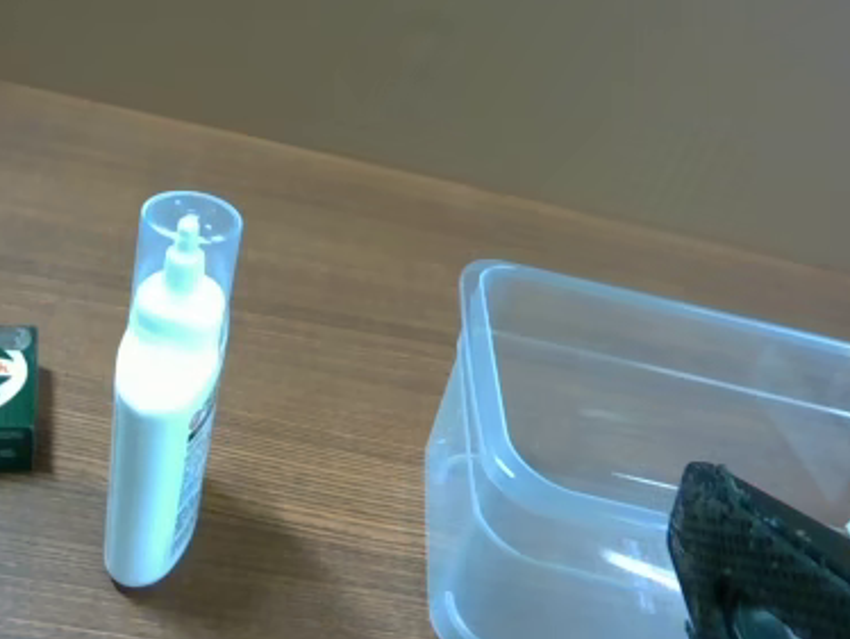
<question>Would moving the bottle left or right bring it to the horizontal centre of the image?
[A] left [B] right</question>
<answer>[B]</answer>
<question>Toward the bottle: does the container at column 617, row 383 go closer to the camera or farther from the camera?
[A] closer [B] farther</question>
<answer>[A]</answer>
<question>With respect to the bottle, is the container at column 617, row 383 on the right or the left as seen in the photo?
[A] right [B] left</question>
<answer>[A]</answer>
